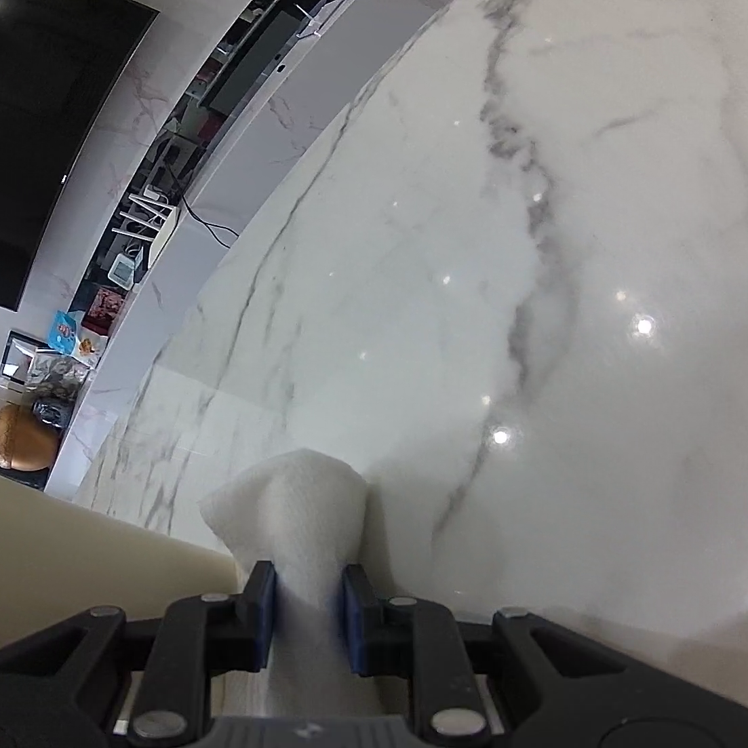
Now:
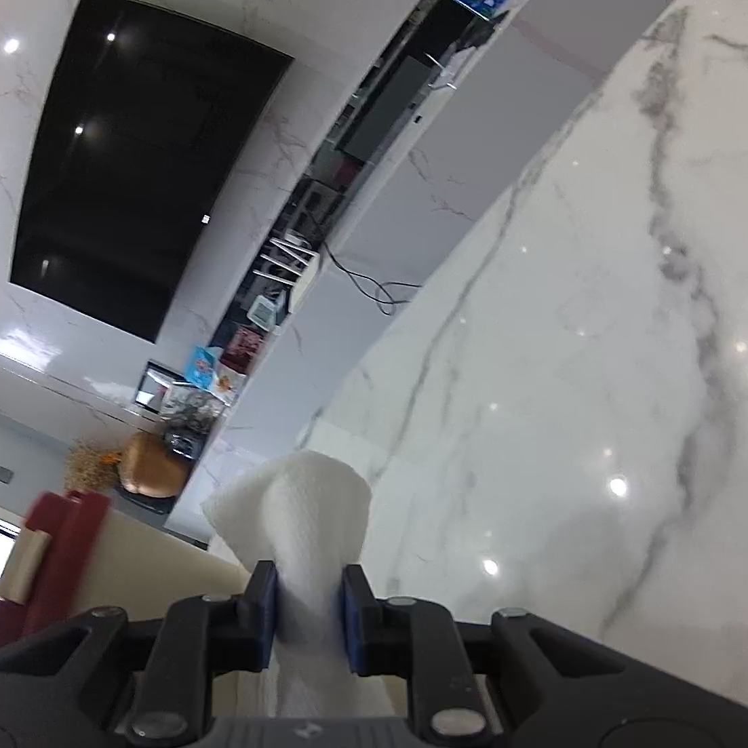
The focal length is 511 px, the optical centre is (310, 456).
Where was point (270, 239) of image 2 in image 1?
[129, 195]
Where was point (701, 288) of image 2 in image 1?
[534, 160]
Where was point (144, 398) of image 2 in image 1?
[10, 370]
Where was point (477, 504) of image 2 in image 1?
[296, 416]
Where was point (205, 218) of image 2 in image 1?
[63, 178]
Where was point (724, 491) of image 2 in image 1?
[568, 359]
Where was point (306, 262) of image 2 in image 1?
[165, 217]
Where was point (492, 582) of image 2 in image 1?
hidden
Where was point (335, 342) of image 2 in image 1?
[195, 296]
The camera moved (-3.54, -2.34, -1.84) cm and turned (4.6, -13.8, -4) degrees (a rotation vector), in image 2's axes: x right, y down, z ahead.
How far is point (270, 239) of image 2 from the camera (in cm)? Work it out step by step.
Same point in image 1: (129, 195)
Lens distortion: too large to triangulate
Depth by eye ≈ 167.3 cm
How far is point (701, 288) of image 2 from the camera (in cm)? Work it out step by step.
Same point in image 1: (534, 160)
Lens distortion: too large to triangulate
Depth by eye ≈ 15.8 cm
